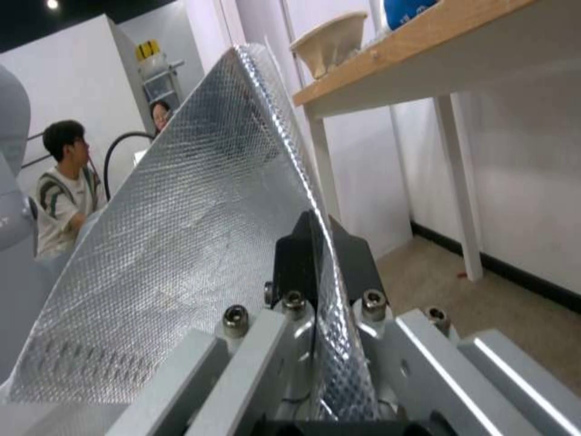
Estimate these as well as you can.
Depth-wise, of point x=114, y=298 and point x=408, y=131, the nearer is point x=114, y=298.
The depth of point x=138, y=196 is 16 centimeters.
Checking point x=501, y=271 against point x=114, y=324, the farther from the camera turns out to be point x=501, y=271.
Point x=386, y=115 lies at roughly 142 centimeters from the camera.
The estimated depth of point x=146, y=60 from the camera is 383 centimeters.
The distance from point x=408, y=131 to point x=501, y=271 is 60 centimeters.
